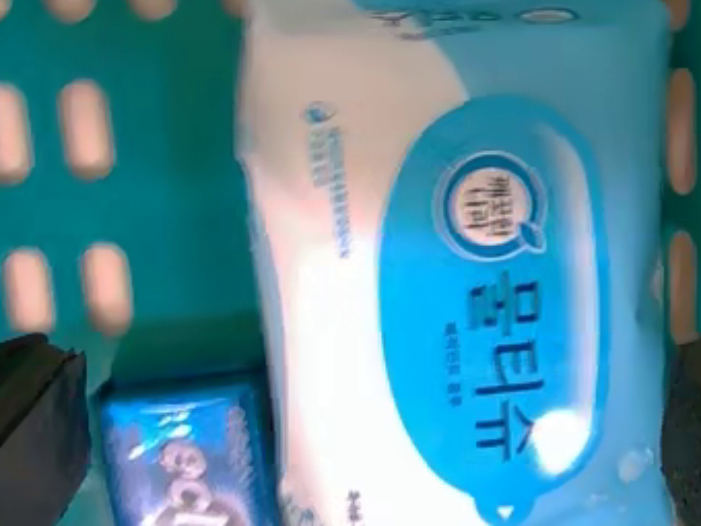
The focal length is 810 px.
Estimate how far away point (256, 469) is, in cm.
18.1
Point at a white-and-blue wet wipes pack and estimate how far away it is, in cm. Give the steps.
Position in the image: (452, 108)
Opposite edges: (261, 283), (654, 258)
Size in pixels = sqrt((654 - 261)**2 + (283 - 258)**2) = 394 px
Physical size ~ 7.8 cm
Depth = focal length * physical size / size in pixels = 810 * 7.8 / 394 = 16.0 cm
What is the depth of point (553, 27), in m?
0.154
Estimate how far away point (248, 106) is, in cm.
15.0
